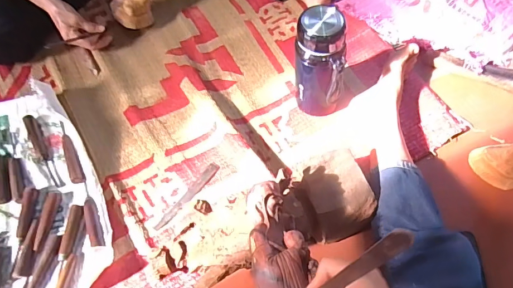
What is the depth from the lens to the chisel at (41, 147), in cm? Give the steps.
Opposite edges: (28, 115), (56, 186)
Actual size parallel to the image plane ≈ 15.7 cm
Size in pixels = √((56 − 28)² + (186 − 115)²) = 76 px
Focal length ≈ 370 px
Depth = focal length × actual size / size in pixels = 370 × 15.7 / 76 = 76.4 cm
